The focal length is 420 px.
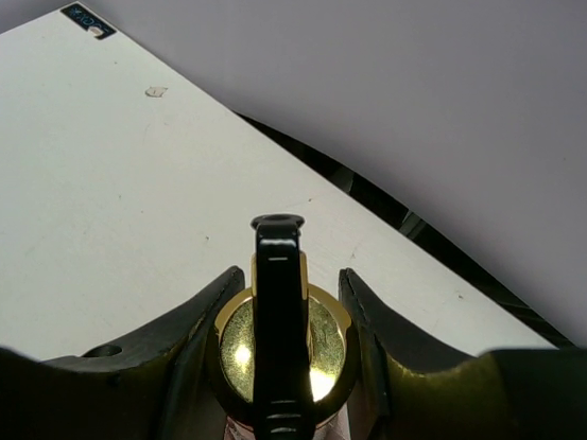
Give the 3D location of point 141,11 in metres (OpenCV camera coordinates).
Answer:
(-0.227, -0.313, 0.635)

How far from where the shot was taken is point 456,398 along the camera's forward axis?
0.040 m

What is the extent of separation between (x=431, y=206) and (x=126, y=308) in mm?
374

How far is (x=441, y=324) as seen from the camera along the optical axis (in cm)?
45.7

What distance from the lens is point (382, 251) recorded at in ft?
1.651

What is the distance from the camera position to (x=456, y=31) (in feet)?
1.147

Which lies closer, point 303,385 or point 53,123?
point 303,385

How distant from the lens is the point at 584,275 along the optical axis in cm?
40.3

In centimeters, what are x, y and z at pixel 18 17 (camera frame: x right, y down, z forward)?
(-45.5, -33.6, 70.9)

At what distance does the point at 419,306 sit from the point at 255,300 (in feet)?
1.395

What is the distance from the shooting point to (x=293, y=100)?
0.559 meters

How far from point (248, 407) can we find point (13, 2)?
849 millimetres

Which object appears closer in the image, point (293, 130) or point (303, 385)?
point (303, 385)

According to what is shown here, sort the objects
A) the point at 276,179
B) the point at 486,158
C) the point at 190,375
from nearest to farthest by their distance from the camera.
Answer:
1. the point at 190,375
2. the point at 486,158
3. the point at 276,179

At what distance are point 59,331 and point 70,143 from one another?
259 millimetres

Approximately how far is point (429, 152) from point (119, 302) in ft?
1.235

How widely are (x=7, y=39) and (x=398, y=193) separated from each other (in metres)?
0.642

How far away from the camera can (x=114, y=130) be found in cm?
57.8

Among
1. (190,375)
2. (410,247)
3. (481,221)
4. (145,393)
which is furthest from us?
(410,247)

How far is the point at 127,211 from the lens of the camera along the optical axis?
51.1 cm

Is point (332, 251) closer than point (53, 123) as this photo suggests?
Yes

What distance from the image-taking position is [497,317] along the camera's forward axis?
1.524ft

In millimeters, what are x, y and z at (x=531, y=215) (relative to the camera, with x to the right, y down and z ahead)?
(241, -4, 409)
